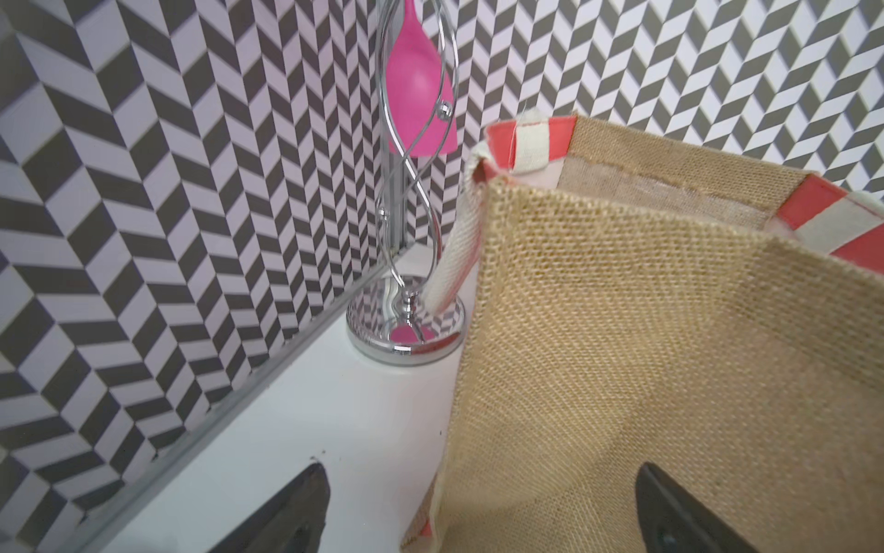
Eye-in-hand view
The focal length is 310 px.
**What is the full left/right, up/down, forward/back move of the jaws toward the bag seen at (670, 338) (m)? Reply in plain English.**
0.077 meters to the right, 0.022 meters up and 0.036 meters forward, relative to the hand.

